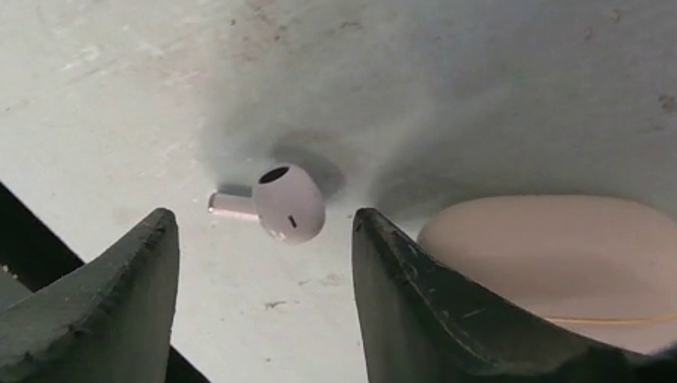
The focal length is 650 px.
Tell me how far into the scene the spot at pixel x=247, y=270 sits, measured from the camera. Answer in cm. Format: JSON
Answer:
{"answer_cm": 18.3}
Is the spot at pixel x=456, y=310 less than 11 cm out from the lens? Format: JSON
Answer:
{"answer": true}
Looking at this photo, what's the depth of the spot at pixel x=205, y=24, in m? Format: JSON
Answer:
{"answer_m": 0.123}
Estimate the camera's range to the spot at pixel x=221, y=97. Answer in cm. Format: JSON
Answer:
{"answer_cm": 13.6}
